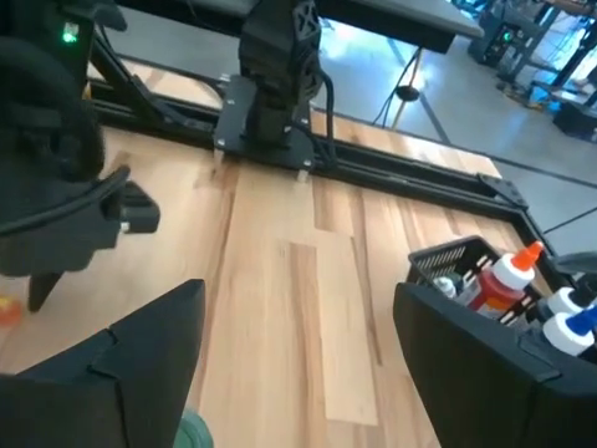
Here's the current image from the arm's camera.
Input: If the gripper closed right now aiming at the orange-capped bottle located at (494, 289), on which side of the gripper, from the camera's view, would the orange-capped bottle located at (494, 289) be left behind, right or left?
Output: right
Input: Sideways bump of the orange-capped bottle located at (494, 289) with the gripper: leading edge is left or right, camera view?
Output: right
